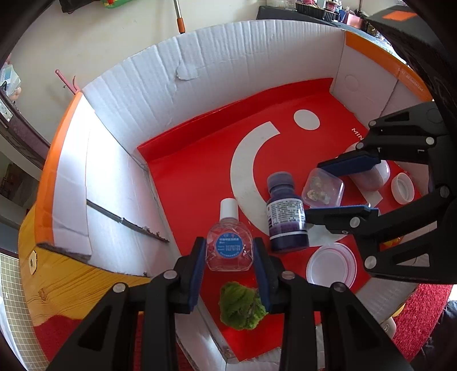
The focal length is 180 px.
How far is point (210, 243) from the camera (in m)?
0.12
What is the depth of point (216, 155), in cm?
17.7
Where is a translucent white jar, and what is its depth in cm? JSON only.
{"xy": [371, 174], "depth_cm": 12.6}
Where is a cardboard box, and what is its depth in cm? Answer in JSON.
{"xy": [217, 66], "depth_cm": 13.2}
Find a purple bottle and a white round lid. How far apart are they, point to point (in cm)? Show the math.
Purple bottle: pixel (286, 220), depth ≈ 12.1 cm
White round lid: pixel (331, 267), depth ≈ 12.3 cm
Gap in the image plane ≈ 6.4 cm
Depth gap = 12.3 - 12.1 = 0.2 cm
Total distance = √(gap in the image plane² + depth gap²) = √(6.4² + 0.2²) = 6.4 cm
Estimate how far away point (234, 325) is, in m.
0.09
